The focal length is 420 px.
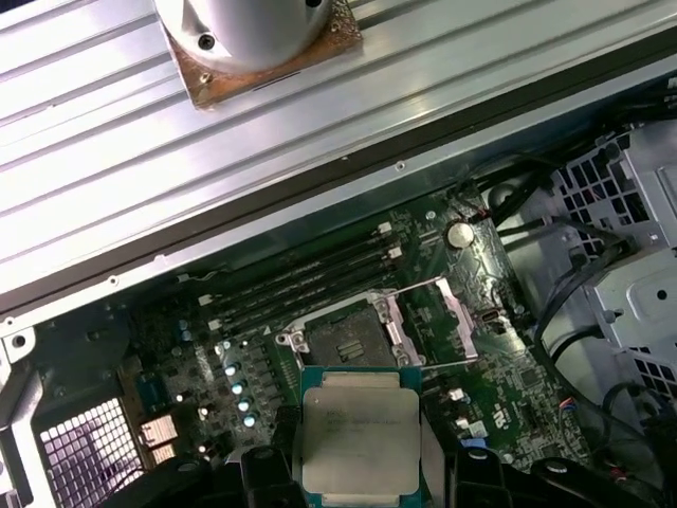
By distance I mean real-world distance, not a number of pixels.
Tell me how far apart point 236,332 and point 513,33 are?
1.149 ft

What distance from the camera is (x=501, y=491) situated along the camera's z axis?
9.4cm

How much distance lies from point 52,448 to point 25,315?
0.280 ft

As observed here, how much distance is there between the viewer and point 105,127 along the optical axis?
0.37 metres

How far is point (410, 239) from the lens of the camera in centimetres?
33.4

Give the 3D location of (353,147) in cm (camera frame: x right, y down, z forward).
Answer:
(1.5, -9.3, 35.3)

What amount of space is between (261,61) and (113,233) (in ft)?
0.63

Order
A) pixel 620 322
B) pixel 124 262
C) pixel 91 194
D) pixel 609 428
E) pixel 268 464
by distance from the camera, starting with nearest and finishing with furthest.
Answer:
1. pixel 268 464
2. pixel 124 262
3. pixel 620 322
4. pixel 609 428
5. pixel 91 194

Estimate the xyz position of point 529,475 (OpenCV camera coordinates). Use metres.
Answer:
(0.050, 0.056, 0.107)

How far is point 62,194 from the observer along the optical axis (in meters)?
0.36

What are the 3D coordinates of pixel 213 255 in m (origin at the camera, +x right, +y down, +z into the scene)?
(-0.056, -0.001, 0.192)

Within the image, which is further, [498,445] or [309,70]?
[309,70]

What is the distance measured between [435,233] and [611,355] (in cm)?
17.6

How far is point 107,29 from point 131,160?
0.410 ft

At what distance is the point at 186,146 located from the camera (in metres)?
0.37

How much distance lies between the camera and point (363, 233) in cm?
33.2

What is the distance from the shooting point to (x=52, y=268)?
1.179 feet

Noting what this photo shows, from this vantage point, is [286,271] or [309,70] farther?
[309,70]

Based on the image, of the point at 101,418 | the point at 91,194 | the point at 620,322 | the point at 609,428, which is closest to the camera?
the point at 620,322

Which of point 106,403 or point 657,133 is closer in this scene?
point 657,133

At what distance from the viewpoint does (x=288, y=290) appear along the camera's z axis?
33.1 centimetres

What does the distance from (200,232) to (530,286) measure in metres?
0.27

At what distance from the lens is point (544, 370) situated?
1.067ft
